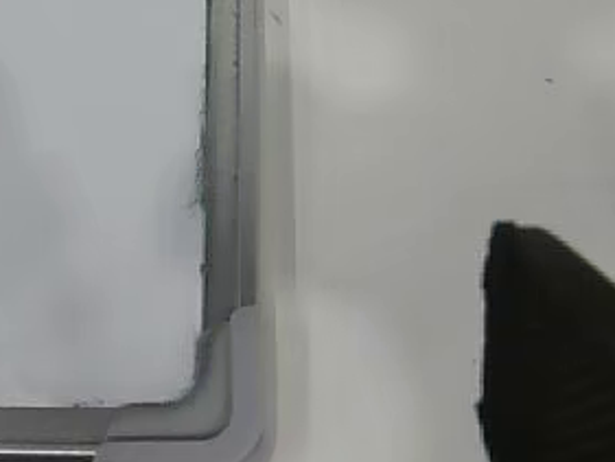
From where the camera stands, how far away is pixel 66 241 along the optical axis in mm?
338

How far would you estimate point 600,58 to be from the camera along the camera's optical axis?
1.263 feet

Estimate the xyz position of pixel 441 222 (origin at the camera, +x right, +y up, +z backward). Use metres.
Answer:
(0.043, 0.003, -0.358)

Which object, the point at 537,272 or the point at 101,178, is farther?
the point at 101,178

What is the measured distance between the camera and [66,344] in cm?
32.5

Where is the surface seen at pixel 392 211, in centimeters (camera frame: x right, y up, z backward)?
(2.8, 0.7, -35.8)

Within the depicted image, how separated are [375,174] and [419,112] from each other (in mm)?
29

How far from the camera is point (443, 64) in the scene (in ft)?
1.250

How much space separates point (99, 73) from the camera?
36.4cm

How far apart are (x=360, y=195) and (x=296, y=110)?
0.038 meters

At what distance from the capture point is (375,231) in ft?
1.165

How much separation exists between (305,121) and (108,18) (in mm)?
80

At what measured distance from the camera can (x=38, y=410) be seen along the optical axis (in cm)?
31.5

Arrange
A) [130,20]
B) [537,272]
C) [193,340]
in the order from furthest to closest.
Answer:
[130,20], [193,340], [537,272]

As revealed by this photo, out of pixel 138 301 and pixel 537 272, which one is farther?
pixel 138 301

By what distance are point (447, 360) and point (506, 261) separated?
0.231 meters

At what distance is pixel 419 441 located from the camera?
331mm

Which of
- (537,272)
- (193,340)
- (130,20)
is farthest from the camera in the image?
(130,20)

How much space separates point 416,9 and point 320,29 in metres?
0.036

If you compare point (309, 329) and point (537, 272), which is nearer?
point (537, 272)

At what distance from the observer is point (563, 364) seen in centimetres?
10.1

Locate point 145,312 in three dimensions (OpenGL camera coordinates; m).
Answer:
(-0.049, -0.025, -0.330)

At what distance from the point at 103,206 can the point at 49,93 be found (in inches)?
1.89
